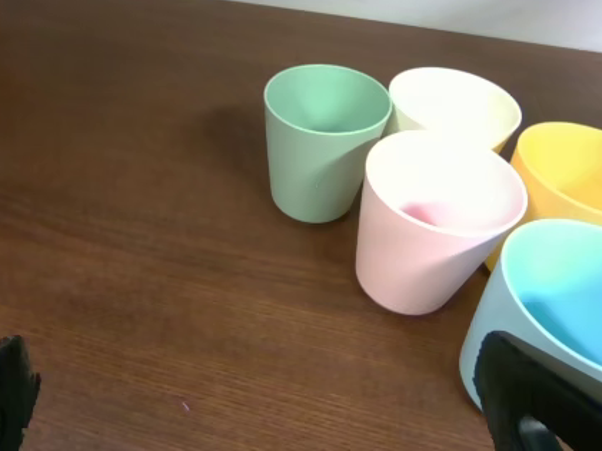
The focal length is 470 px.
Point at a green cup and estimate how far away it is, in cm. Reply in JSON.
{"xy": [326, 100], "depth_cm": 31.1}
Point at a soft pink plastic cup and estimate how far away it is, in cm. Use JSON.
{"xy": [445, 199], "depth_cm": 27.0}
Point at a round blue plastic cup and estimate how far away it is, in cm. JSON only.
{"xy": [588, 295], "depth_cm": 22.0}
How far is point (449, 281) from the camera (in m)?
0.240
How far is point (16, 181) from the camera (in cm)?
33.5
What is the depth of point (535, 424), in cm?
8.0
